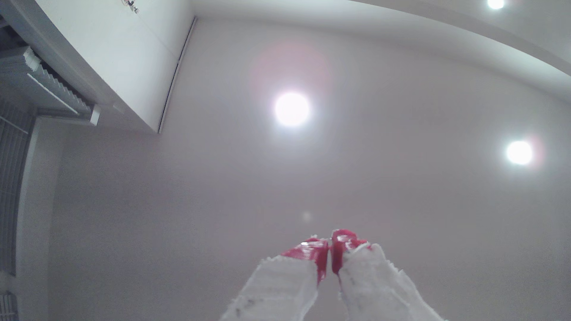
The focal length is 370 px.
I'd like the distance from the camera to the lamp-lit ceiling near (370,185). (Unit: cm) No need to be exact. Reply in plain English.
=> From where the picture was taken, the lamp-lit ceiling near (370,185) is about 78cm away.
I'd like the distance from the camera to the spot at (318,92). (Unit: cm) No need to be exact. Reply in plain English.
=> From where the picture was taken, the spot at (318,92) is about 82cm away.
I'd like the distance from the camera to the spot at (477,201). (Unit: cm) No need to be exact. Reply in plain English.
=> From where the picture was taken, the spot at (477,201) is about 79cm away.
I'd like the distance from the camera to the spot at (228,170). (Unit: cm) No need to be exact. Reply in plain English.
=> From where the picture was taken, the spot at (228,170) is about 76cm away.
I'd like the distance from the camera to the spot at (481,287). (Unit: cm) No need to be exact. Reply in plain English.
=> From where the picture was taken, the spot at (481,287) is about 74cm away.
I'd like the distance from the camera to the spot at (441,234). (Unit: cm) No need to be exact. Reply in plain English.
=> From where the picture was taken, the spot at (441,234) is about 76cm away.
